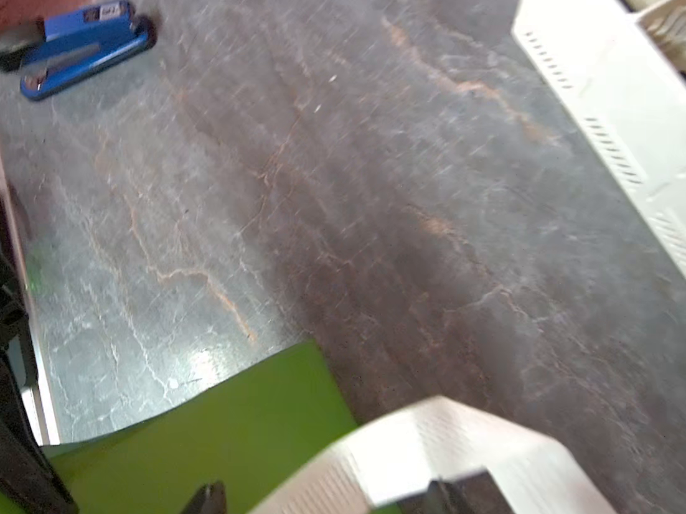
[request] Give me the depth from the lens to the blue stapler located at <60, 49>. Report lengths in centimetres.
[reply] Roughly 40.7 cm
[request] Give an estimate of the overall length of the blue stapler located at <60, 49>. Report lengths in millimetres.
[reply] Roughly 142 mm
